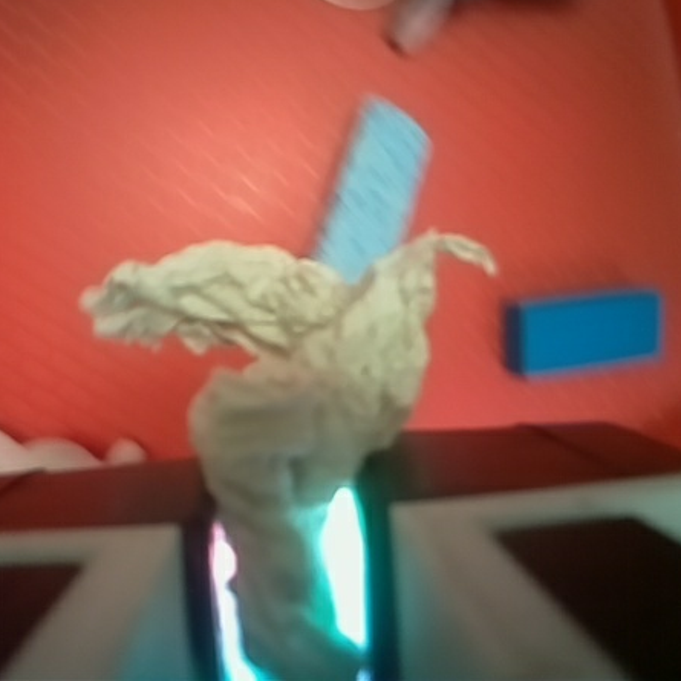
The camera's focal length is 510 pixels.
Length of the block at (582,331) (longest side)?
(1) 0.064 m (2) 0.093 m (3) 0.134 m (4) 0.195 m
1
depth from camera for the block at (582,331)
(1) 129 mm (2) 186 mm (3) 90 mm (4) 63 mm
2
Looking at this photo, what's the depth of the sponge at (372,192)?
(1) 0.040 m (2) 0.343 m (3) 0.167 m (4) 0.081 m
3
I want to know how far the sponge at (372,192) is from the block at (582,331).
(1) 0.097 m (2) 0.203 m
1
